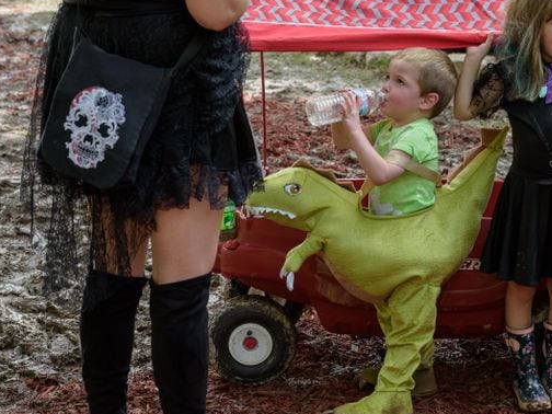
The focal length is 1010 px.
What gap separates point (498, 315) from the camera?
3.08 meters

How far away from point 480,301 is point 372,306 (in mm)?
329

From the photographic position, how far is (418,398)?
3092 millimetres

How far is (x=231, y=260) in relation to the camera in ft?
10.3

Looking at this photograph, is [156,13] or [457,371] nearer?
[156,13]

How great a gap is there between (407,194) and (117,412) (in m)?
1.03

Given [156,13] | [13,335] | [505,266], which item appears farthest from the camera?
[13,335]

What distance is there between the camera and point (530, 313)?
303 centimetres

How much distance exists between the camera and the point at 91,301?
8.08ft

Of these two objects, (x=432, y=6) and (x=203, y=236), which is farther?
(x=432, y=6)

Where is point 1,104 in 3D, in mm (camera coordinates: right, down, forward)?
(-1835, -686, 6828)

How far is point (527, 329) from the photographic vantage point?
9.88 ft

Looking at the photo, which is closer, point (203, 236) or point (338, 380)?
point (203, 236)

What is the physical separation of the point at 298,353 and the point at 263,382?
286 millimetres

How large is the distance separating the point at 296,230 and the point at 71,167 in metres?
1.11

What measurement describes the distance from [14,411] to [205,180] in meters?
1.29

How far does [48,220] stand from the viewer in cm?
252

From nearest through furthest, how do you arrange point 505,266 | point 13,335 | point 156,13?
1. point 156,13
2. point 505,266
3. point 13,335

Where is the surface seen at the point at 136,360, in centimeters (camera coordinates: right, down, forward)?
(-47, 52, 342)

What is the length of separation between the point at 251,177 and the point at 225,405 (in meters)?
0.98

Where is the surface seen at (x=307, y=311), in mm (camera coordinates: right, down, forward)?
(118, 394, 3799)

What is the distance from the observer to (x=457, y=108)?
2.95 m

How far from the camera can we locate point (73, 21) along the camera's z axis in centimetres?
229
